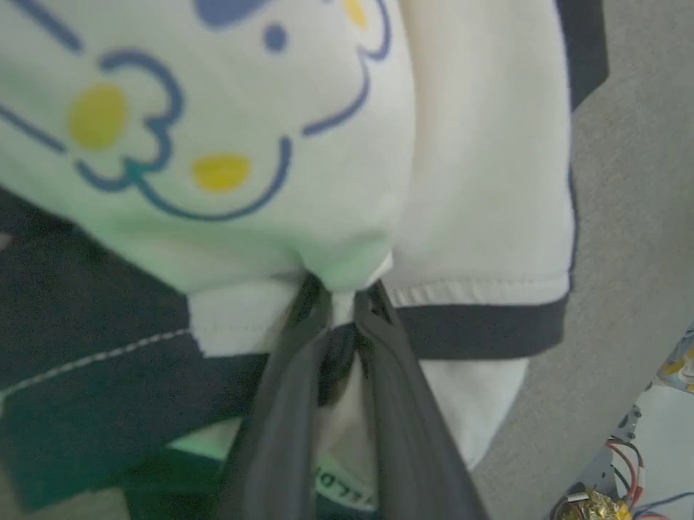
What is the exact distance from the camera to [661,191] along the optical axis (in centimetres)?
18.3

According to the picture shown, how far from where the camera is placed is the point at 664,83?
183 mm

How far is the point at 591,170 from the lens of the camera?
0.533ft

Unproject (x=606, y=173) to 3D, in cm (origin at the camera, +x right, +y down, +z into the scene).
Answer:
(12.1, -4.1, 16.6)

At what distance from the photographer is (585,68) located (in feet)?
0.507

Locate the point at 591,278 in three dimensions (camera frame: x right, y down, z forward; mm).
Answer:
(112, 8, 165)

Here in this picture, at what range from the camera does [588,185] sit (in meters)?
0.162

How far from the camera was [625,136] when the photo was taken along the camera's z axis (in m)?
0.171

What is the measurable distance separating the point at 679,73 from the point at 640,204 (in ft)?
0.277

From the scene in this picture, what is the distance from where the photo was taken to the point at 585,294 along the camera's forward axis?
0.164m

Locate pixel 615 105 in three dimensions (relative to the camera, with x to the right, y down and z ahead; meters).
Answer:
(0.129, -0.074, 0.168)

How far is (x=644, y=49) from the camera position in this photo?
0.176m

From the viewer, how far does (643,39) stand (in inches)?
6.90
